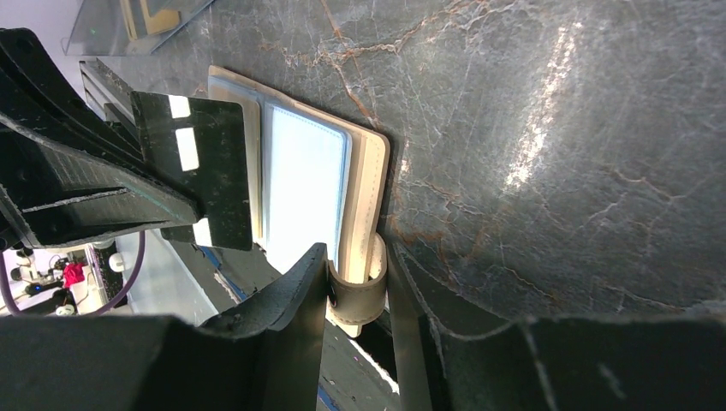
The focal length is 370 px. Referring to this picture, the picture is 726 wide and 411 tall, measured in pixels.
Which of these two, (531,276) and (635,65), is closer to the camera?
(635,65)

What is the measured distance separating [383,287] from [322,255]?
0.030 metres

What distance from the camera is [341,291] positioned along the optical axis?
0.135 m

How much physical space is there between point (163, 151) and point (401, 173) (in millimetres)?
122

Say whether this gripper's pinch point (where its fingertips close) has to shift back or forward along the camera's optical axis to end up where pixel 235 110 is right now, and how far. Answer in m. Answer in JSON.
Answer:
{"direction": "forward", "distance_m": 0.024}

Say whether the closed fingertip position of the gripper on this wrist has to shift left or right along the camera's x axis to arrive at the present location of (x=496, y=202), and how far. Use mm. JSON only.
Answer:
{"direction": "right", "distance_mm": 43}

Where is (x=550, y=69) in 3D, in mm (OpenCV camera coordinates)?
(49, -35, 94)

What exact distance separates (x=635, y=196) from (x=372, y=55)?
0.316 ft

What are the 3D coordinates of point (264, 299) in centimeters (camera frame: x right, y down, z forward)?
(-2.3, 2.2, 8.7)

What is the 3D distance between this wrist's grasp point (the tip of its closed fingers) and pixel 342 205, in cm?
2.1

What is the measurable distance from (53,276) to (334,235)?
4.996 feet

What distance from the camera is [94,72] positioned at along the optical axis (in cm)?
54.7

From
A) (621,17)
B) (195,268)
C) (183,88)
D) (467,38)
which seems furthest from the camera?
(195,268)

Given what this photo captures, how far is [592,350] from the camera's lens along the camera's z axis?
32mm

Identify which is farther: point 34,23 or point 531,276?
point 34,23

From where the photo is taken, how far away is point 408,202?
0.464 ft

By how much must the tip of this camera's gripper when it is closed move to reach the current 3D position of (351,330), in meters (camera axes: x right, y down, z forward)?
(-0.004, 0.046, 0.037)

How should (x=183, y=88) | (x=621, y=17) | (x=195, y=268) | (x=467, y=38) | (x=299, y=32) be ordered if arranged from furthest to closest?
(x=195, y=268), (x=183, y=88), (x=299, y=32), (x=467, y=38), (x=621, y=17)

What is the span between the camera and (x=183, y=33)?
10.54 inches

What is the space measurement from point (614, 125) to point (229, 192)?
0.169m

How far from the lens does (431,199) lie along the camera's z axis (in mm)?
133

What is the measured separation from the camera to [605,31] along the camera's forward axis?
8.4 centimetres

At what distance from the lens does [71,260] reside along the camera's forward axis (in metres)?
1.289

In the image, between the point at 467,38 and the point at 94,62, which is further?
the point at 94,62

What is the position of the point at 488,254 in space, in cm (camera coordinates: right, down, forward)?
(4.2, 1.6, 12.1)

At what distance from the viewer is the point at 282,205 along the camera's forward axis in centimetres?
19.7

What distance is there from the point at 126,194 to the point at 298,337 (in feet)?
0.524
